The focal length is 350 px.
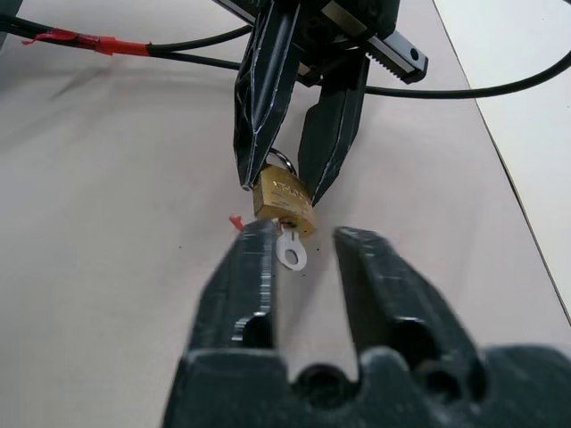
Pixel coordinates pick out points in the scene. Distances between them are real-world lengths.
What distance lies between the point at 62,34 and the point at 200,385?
22.8 centimetres

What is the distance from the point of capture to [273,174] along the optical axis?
14.6cm

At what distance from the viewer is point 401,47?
0.532ft

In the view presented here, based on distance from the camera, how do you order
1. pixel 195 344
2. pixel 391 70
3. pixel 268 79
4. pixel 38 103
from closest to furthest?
pixel 195 344 → pixel 268 79 → pixel 391 70 → pixel 38 103

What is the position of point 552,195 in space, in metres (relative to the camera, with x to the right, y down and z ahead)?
(0.208, -0.014, 0.267)

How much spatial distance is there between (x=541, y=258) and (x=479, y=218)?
0.046 meters

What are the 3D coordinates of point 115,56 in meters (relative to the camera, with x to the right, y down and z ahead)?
(-0.117, -0.111, 0.246)

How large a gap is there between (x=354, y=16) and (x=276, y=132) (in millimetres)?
59

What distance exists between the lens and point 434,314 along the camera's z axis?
0.218 ft

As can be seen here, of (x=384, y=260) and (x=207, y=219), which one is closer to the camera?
(x=384, y=260)

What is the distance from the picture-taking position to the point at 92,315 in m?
0.166

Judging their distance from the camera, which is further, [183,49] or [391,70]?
[183,49]

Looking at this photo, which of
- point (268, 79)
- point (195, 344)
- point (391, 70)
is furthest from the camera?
point (391, 70)

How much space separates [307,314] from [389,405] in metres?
0.122

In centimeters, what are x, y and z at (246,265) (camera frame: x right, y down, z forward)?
(-0.7, 1.1, 7.3)

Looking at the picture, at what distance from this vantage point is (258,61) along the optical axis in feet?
0.431

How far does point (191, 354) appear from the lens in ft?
0.216

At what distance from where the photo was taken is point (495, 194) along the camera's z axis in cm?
25.9

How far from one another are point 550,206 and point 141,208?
28.6 cm

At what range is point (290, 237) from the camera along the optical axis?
0.141 meters

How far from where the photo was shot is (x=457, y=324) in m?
0.067

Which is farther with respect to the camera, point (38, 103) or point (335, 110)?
point (38, 103)
